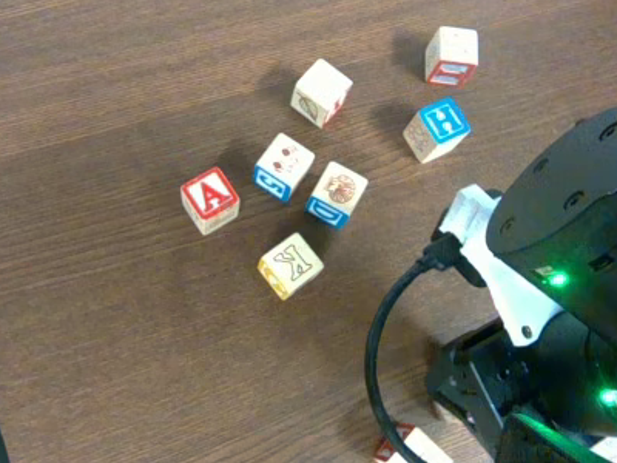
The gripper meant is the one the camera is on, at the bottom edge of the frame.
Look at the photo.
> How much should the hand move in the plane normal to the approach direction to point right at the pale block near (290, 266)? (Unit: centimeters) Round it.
Right: 2 centimeters, down: 7 centimeters.
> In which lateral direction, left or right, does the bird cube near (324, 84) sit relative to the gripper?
Right.
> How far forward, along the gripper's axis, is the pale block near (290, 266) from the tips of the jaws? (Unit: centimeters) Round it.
23 centimeters.
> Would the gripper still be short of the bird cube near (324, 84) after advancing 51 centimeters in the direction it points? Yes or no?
No.
